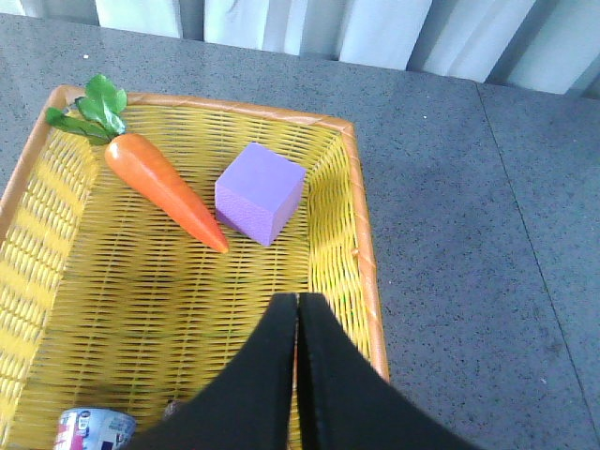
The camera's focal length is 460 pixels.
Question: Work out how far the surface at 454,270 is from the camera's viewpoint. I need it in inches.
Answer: ~18.6 inches

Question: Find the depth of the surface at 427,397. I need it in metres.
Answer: ~0.396 metres

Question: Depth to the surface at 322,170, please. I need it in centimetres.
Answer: ~47.6 centimetres

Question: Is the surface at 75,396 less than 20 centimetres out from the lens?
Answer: no

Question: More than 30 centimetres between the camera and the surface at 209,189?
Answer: yes

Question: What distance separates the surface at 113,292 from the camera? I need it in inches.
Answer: ~15.2 inches

